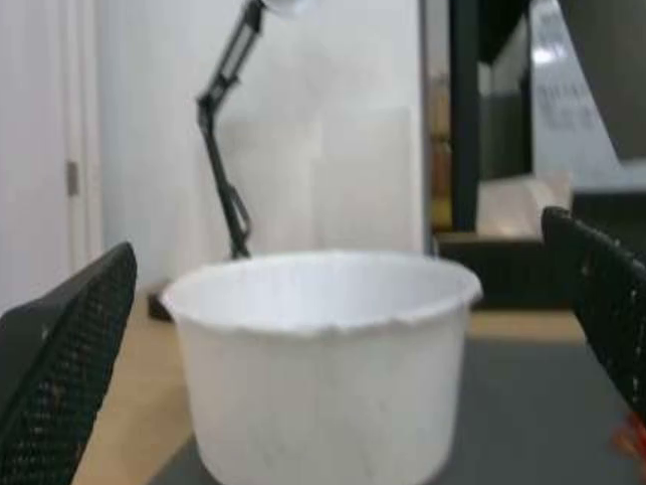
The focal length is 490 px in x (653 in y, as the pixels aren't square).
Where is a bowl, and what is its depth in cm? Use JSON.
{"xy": [320, 374], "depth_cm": 30.2}
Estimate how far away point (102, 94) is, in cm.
99.0
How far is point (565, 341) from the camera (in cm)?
55.5
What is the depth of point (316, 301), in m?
0.52
